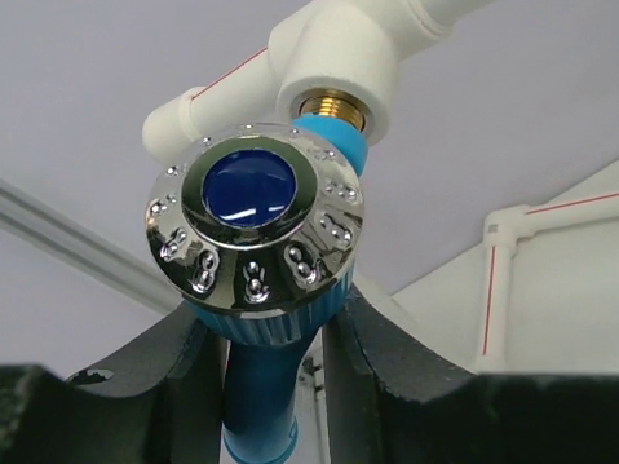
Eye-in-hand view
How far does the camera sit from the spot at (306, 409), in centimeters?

64.4 cm

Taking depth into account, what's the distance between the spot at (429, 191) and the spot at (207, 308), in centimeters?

46.5 cm

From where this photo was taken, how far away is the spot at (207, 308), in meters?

0.086 m

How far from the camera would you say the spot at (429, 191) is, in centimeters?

52.6 cm

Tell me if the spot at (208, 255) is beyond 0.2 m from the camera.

No

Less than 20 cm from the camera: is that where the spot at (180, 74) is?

No

